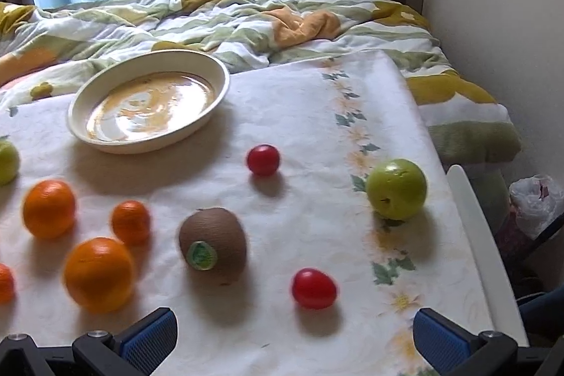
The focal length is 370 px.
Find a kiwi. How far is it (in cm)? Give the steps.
Location: (211, 235)
Edge pixels: (182, 224), (246, 259)
Size in the image = √((246 − 182)² + (259 − 224)²) = 73 px
Physical size ≈ 5.6 cm
Depth = focal length × physical size ÷ size in the image = 370 × 5.6 ÷ 73 = 28.4 cm
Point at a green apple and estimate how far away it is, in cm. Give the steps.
Location: (396, 188)
Edge pixels: (384, 162), (410, 216)
Size in the image = √((410 − 384)² + (216 − 162)²) = 60 px
Physical size ≈ 5.0 cm
Depth = focal length × physical size ÷ size in the image = 370 × 5.0 ÷ 60 = 30.8 cm
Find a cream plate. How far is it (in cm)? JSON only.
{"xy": [147, 102], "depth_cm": 41.7}
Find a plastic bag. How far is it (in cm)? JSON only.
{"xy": [537, 199], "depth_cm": 69.9}
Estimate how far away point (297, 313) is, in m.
0.272
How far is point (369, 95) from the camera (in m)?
0.442
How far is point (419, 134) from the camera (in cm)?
38.4
